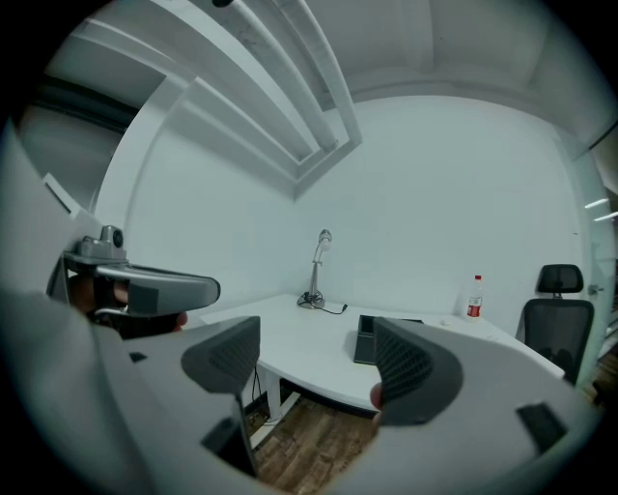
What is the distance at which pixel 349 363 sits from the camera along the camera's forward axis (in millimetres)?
320

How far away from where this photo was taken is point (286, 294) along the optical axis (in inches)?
37.83

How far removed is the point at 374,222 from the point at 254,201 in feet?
2.324

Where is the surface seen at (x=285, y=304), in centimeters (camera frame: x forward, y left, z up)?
(77.2, 14.6, -32.6)

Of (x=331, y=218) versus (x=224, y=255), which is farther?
(x=331, y=218)

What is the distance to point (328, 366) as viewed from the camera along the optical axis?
0.306 metres

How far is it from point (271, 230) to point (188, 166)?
0.572 meters

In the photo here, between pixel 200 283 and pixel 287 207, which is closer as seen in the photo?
pixel 200 283

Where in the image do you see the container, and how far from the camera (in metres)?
[366, 341], 0.310 metres

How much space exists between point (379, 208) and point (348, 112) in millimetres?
618

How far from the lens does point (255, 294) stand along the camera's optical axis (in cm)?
78.7

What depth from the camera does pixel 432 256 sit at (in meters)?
0.644

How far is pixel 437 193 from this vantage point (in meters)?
0.651

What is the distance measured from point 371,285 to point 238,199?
86.2cm

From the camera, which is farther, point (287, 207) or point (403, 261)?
point (287, 207)

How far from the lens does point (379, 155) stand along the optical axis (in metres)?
0.840

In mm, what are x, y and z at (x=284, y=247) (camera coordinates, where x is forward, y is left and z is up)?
(1019, 192, -12)

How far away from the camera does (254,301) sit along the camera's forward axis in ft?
2.559
